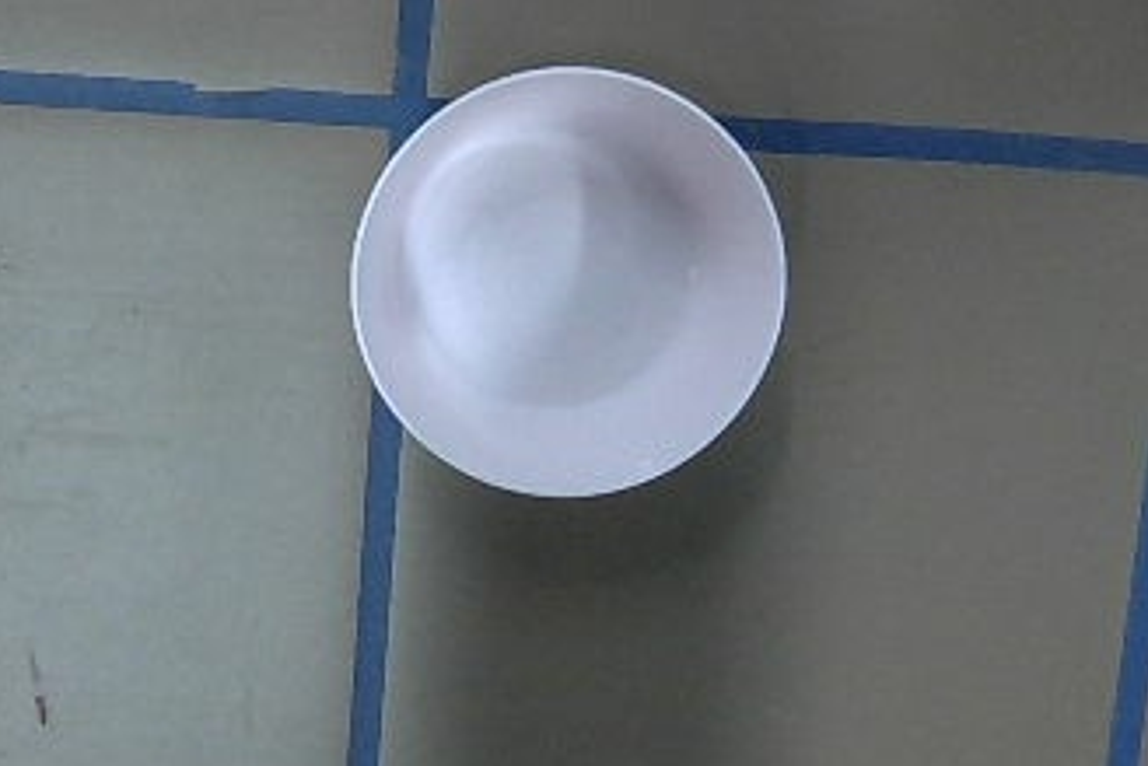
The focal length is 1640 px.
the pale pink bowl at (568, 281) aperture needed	12 cm
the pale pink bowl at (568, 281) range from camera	49 cm
